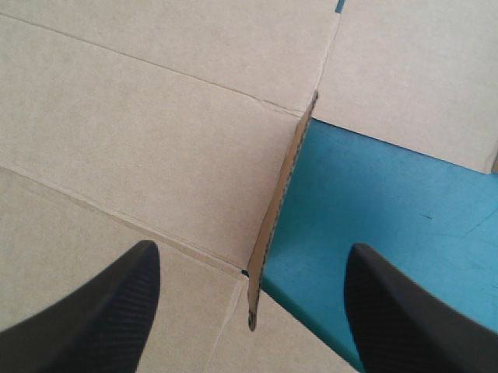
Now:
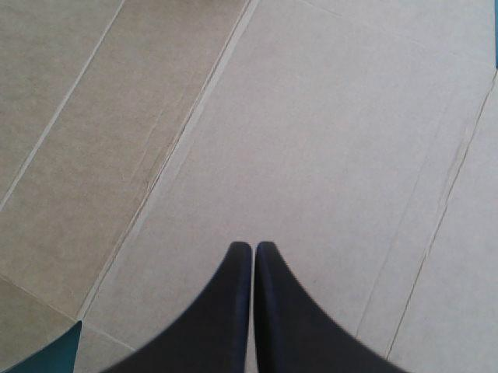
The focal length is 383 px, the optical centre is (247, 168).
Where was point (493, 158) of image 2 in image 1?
out of view
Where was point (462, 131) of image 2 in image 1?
out of view
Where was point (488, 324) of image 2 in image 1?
out of view
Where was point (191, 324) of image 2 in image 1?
on the gripper
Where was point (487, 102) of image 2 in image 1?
out of view
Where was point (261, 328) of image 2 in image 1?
on the gripper
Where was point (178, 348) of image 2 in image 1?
on the gripper
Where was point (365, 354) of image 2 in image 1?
on the gripper
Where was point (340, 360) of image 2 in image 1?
on the gripper
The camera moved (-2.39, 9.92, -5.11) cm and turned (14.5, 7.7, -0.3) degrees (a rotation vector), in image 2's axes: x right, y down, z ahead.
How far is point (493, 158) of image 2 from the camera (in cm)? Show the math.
Match in image 1: out of view, so can't triangulate
Depth by eye ≈ 24.9 cm
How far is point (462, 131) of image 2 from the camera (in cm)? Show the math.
Match in image 1: out of view, so can't triangulate
Depth by eye ≈ 25.5 cm
